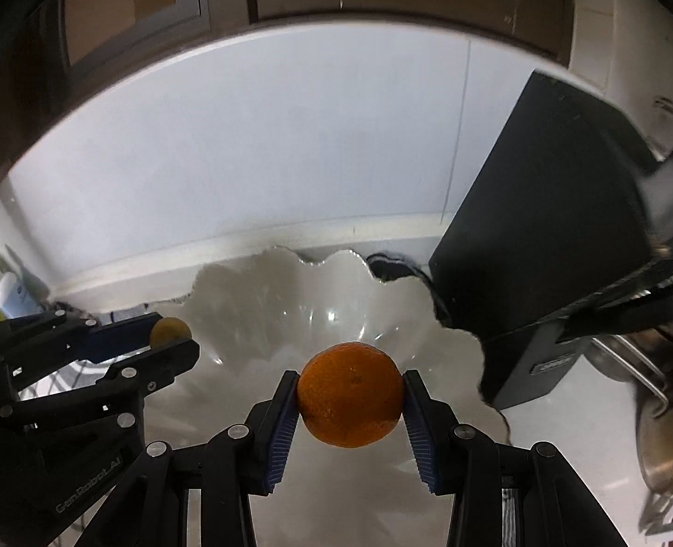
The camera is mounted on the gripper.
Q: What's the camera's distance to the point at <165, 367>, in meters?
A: 0.109 m or so.
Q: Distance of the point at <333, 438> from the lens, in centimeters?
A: Depth: 9.5 cm.
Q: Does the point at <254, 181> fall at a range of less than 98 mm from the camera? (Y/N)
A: N
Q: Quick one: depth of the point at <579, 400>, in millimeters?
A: About 185 mm.
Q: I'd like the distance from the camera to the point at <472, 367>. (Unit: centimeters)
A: The camera is 16.5 cm from the point at <472, 367>.
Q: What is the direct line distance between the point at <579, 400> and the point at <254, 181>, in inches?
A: That's roughly 15.0 in.
